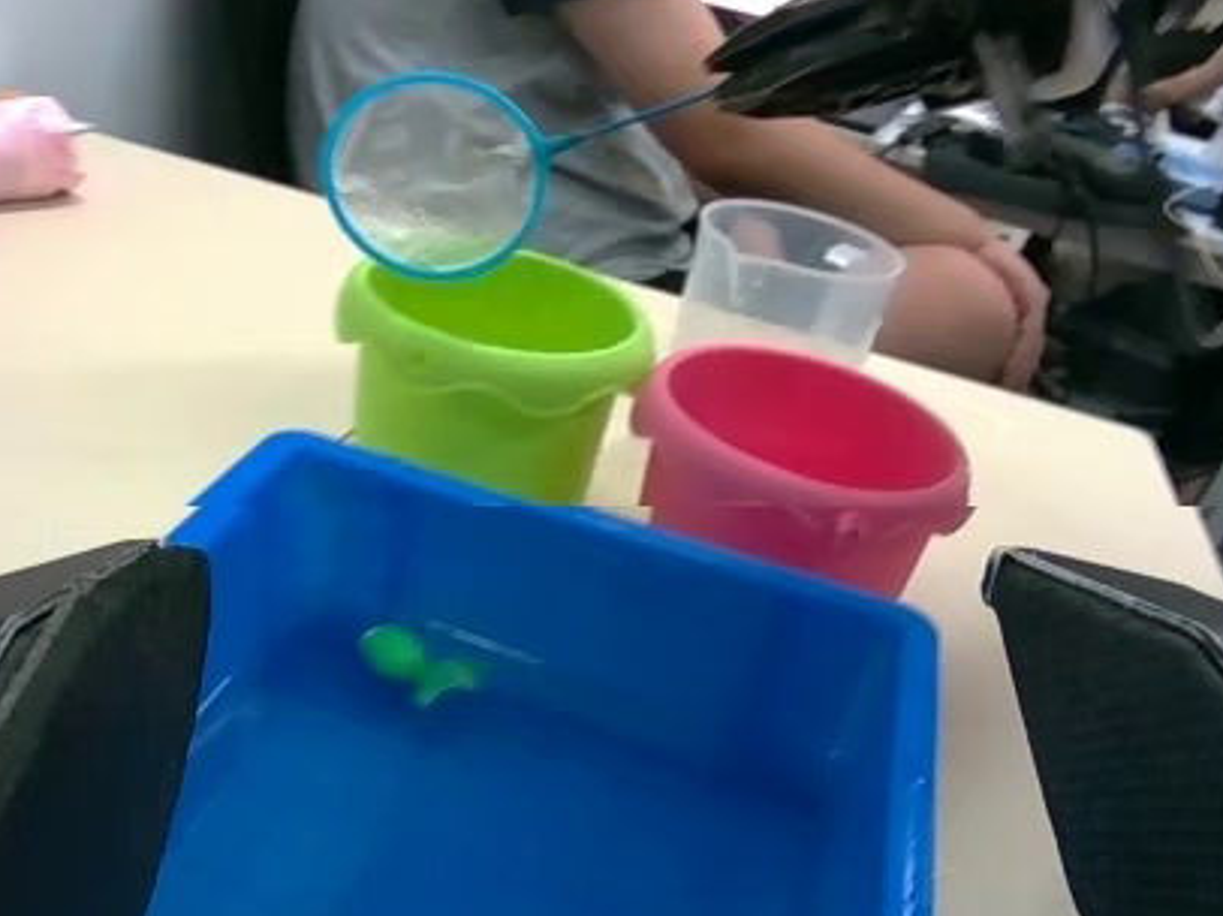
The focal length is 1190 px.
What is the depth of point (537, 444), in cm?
42.8
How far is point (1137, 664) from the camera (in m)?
0.079
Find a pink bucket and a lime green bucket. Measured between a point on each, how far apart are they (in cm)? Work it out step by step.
Pink bucket: pixel (766, 495), depth: about 37.6 cm
Lime green bucket: pixel (492, 375), depth: about 41.1 cm
Gap across the image: about 9.8 cm
Depth gap = 41.1 - 37.6 = 3.5 cm
Total distance = sqrt(gap across the image^2 + depth gap^2) = sqrt(9.8^2 + 3.5^2) = 10.4 cm
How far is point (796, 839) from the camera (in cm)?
33.8
